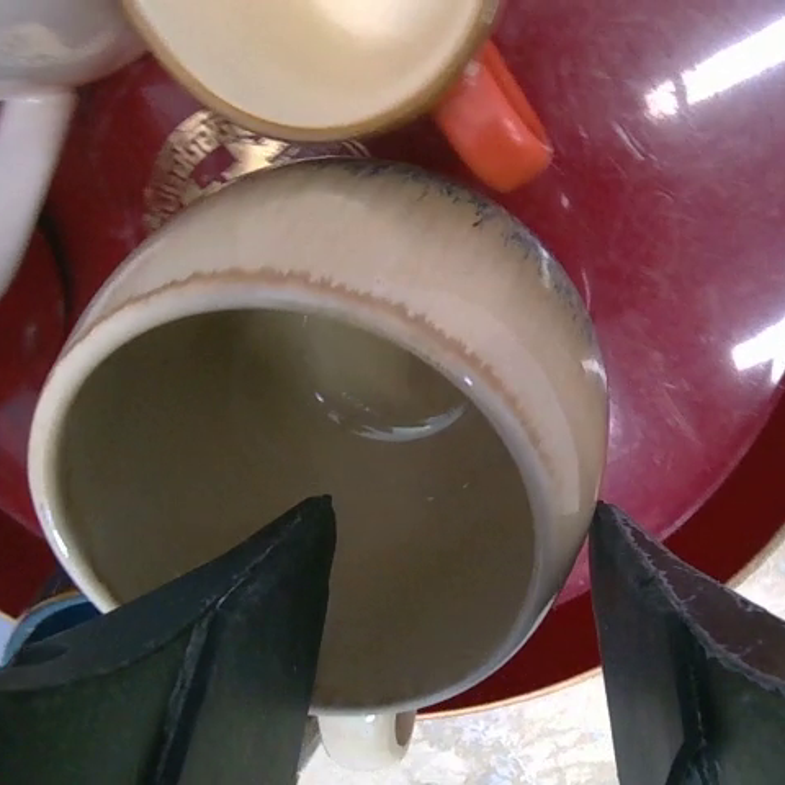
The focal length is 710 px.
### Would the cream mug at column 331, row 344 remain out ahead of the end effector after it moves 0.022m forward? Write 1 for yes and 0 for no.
1

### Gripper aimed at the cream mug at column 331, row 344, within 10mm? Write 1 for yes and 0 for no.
0

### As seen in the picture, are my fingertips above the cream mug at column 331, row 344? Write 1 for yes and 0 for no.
0

